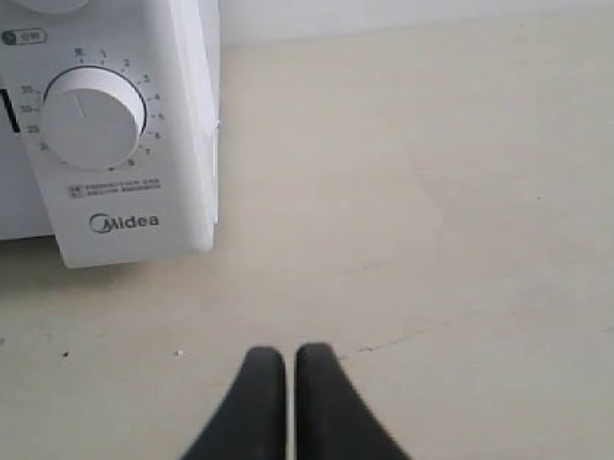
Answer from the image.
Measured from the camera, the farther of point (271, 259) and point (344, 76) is point (344, 76).
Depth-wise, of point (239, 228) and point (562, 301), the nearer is point (562, 301).
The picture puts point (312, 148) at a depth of 21 inches.
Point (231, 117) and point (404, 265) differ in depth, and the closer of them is point (404, 265).
